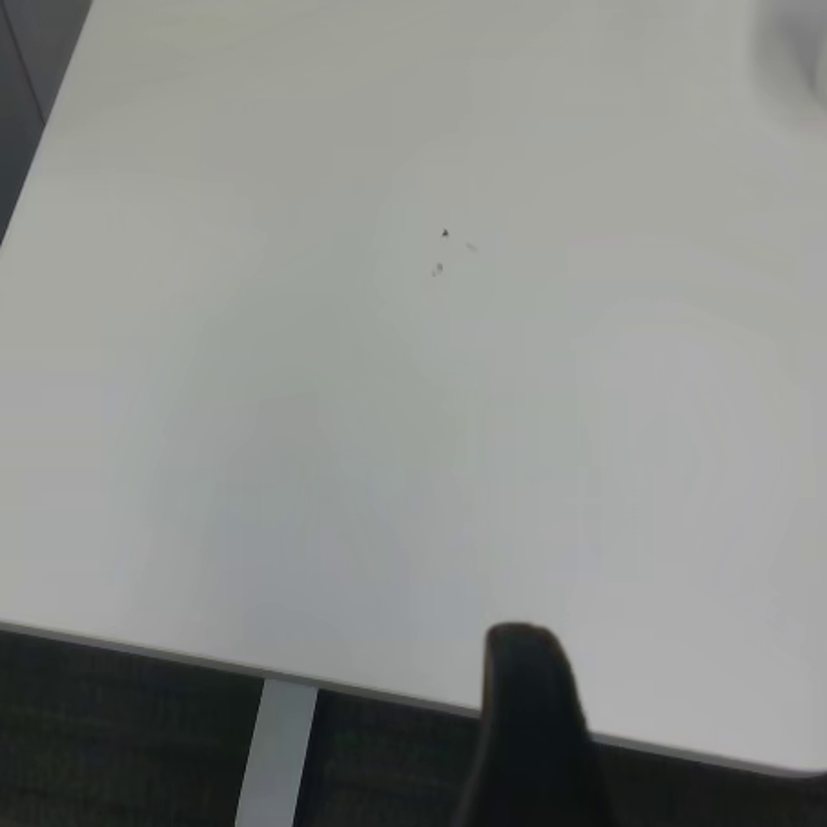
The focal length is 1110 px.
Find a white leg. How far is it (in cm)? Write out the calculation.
Position in the image: (275, 758)
Opposite edges: (248, 756), (302, 766)
Apparent size = √((302 - 248)² + (766 - 756)²) = 55 px
Real size ≈ 6.8 cm
Distance = focal length · real size / apparent size = 1110 · 6.8 / 55 = 137.2 cm
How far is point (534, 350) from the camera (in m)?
0.536
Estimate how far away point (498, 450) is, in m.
0.515
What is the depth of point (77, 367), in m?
0.537
